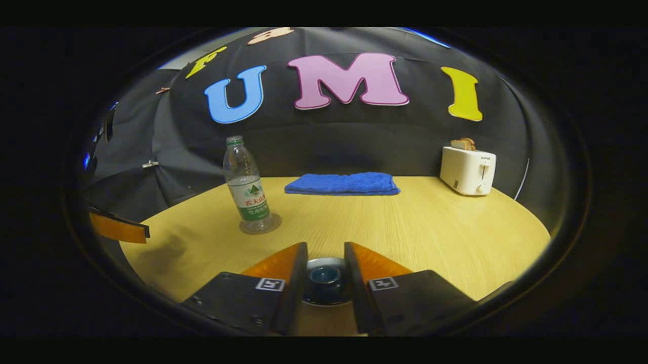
Report the point-to-point distance between the spot at (275, 99) and the spot at (272, 86). Measure in mm. Digits only. 65
How far does the spot at (361, 118) sit from the spot at (224, 124), in mm? Digits only. 587
What distance is there between the spot at (302, 89) and the spot at (284, 93), in mm? Digits only. 73
How far is the spot at (275, 99) from where the picture was taken, in mm? Digits only. 514
From this vantage point, how far off is the spot at (205, 106), in mm? Digits only. 537
I'd like the distance from the camera to the spot at (284, 93). Measure in mm. Digits only. 499
Checking: how far is the spot at (361, 118) from my camera right now, in mm? Digits only. 513
